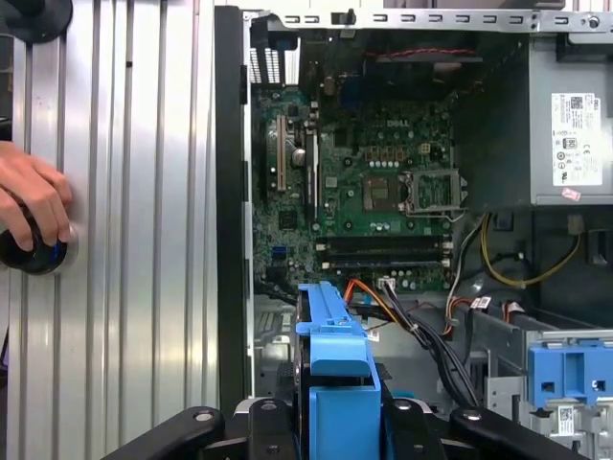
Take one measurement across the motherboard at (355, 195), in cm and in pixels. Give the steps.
Actual size: about 20.4 cm
Opposite edges: (353, 276), (359, 105)
Size in the image = sqrt((359 - 353)^2 + (276 - 105)^2) = 171 px
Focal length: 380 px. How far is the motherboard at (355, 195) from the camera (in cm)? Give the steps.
Depth = focal length * actual size / size in the image = 380 * 20.4 / 171 = 45.3 cm
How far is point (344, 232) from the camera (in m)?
0.45
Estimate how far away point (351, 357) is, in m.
0.12
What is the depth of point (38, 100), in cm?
46.0
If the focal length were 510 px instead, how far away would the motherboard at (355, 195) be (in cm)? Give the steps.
Depth = focal length * actual size / size in the image = 510 * 20.4 / 171 = 60.8 cm
